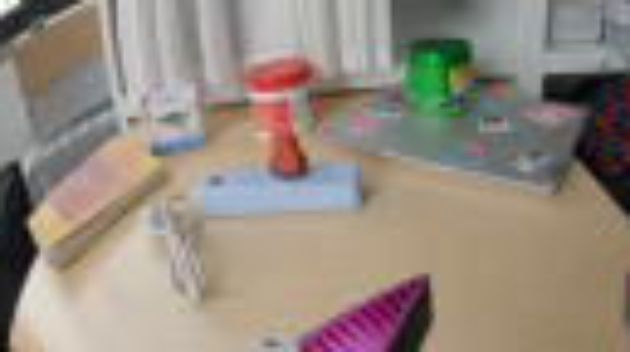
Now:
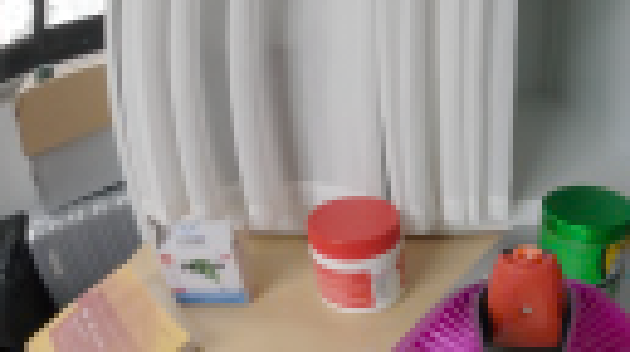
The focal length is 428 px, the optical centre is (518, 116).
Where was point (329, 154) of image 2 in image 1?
[264, 34]
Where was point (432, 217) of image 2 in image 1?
[334, 69]
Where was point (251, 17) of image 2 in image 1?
out of view
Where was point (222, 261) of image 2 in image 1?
[188, 110]
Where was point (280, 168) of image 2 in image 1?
[230, 47]
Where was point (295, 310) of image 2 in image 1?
[238, 142]
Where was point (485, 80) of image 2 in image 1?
out of view
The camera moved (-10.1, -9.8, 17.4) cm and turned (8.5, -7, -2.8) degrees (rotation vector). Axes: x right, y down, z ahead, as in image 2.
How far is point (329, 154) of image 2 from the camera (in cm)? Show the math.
Match in image 1: (264, 34)
Lens distortion: too large to triangulate
Depth by eye ≈ 45.1 cm
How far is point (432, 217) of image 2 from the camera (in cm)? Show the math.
Match in image 1: (334, 69)
Lens distortion: too large to triangulate
Depth by eye ≈ 44.2 cm
